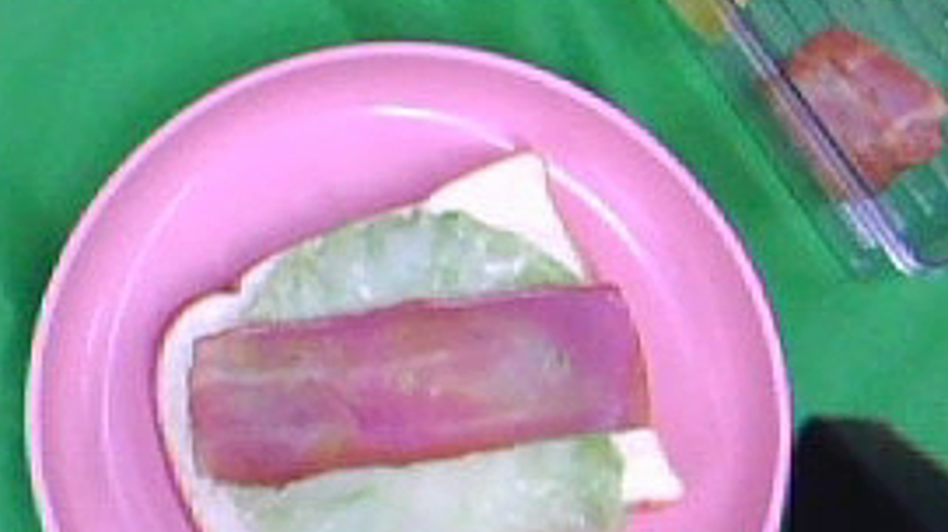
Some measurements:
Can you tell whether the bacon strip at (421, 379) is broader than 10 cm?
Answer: No
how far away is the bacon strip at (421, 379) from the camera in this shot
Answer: Around 47.5 cm
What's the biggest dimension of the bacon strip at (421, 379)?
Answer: Around 12.6 cm
